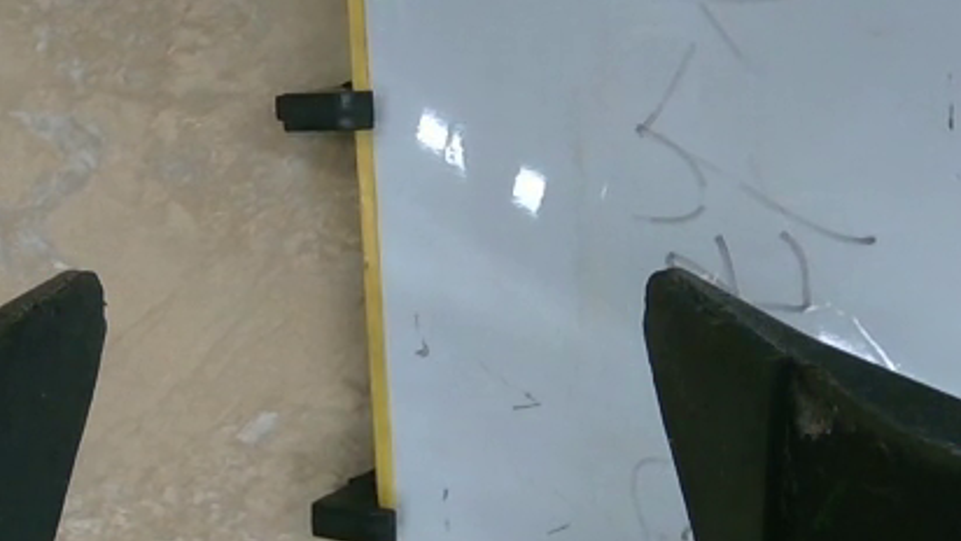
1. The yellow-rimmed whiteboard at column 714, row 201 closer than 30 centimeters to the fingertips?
yes
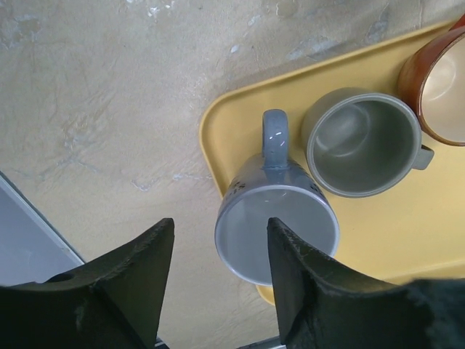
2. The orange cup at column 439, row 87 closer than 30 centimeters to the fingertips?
yes
